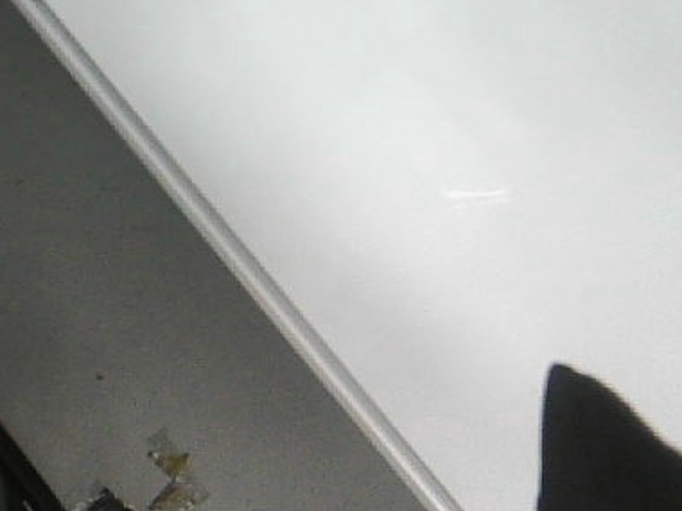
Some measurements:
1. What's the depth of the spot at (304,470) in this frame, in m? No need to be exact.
1.09 metres
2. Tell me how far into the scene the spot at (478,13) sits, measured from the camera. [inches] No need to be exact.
13 inches
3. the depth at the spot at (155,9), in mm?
404 millimetres
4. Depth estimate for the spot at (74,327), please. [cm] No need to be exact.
107 centimetres
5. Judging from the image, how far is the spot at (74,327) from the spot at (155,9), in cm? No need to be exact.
73 centimetres
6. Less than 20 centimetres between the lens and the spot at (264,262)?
no
